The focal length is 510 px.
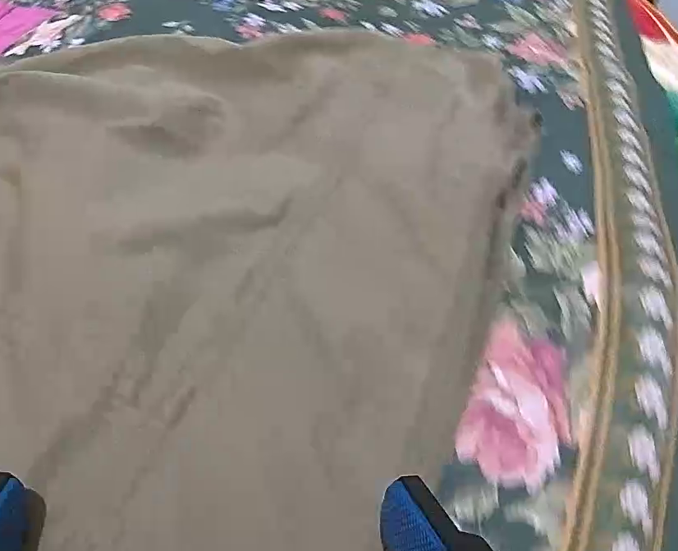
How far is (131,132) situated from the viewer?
20.2 cm

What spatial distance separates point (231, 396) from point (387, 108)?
0.520ft

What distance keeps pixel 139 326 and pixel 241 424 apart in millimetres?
43

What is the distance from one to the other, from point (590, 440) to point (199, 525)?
122 mm

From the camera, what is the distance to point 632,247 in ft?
0.632

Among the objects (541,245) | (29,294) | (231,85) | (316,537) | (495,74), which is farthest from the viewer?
(495,74)

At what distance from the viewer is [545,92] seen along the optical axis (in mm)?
277

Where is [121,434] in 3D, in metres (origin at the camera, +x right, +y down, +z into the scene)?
(-0.054, 0.040, 0.116)

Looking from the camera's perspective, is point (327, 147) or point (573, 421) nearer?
point (573, 421)

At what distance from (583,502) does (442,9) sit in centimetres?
36.8

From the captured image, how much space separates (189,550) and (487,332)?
12.1 cm

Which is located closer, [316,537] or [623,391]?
[316,537]

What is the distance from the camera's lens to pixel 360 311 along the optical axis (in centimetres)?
16.4

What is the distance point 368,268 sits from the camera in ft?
0.577

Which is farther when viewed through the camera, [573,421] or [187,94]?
[187,94]

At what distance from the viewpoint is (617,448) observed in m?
0.141

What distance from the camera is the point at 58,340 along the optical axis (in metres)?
0.128

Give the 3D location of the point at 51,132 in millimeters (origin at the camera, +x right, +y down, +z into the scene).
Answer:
(-124, -69, 196)

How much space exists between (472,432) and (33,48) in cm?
33.4

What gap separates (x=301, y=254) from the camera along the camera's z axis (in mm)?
174

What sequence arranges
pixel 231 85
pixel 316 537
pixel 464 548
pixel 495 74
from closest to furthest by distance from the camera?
pixel 464 548 → pixel 316 537 → pixel 231 85 → pixel 495 74

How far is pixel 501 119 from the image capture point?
24.1 centimetres

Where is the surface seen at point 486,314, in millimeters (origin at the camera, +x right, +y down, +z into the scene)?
(54, 12, 178)
